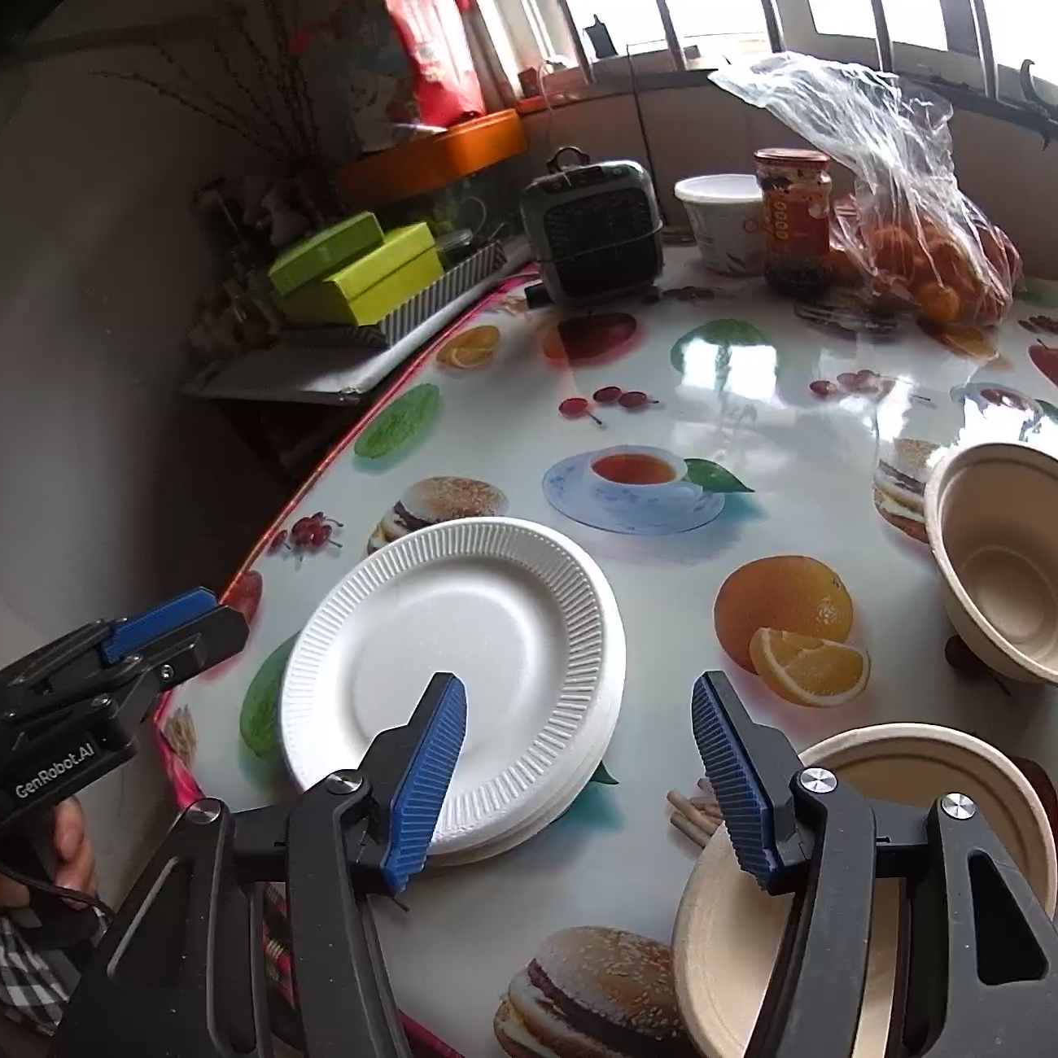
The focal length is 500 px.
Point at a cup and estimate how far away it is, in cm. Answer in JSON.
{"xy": [627, 472], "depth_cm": 28.8}
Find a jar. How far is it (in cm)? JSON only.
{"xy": [795, 181], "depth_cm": 28.6}
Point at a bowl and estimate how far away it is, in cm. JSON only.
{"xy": [727, 931], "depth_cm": 12.1}
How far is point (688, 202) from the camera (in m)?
0.374
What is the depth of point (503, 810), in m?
0.162
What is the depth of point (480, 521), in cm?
26.8
